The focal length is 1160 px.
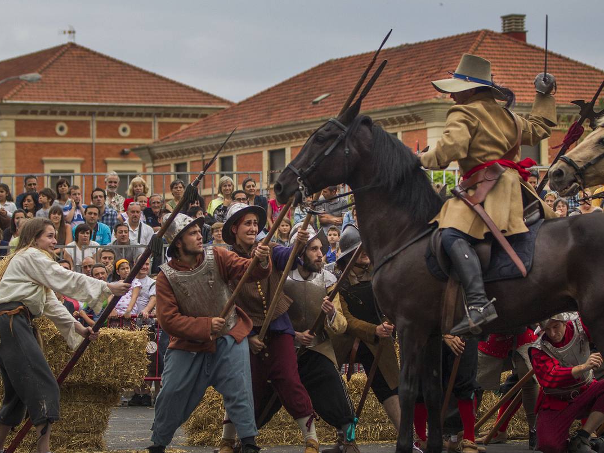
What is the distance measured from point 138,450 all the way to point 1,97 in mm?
48806

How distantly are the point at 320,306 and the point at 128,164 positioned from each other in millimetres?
47209

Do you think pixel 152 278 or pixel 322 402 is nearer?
pixel 322 402

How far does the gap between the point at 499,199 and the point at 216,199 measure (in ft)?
32.2

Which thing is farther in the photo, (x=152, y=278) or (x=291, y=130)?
(x=291, y=130)

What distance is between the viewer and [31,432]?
10.1 metres

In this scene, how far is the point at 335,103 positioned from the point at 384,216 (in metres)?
33.1

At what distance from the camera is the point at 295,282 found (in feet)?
32.7

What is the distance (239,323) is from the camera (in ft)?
30.7

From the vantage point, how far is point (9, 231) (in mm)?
16828

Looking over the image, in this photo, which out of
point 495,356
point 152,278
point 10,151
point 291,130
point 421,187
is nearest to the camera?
point 421,187

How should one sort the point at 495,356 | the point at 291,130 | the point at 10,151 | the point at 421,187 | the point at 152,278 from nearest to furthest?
the point at 421,187, the point at 495,356, the point at 152,278, the point at 291,130, the point at 10,151

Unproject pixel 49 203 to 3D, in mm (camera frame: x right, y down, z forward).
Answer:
(-3891, -348, 17827)

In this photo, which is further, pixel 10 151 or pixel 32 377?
pixel 10 151

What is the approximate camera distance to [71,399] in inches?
415

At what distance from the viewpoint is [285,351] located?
953 centimetres

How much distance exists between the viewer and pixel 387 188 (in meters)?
8.72

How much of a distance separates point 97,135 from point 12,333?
158 ft

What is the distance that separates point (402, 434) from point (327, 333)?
1.67 m

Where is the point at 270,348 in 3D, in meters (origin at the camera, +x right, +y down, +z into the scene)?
(-0.26, 1.00, 9.59)

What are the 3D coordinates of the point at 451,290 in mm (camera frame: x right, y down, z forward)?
(1064, 458, 8346)

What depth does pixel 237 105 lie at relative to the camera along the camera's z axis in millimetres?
48795

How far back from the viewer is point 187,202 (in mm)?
9294
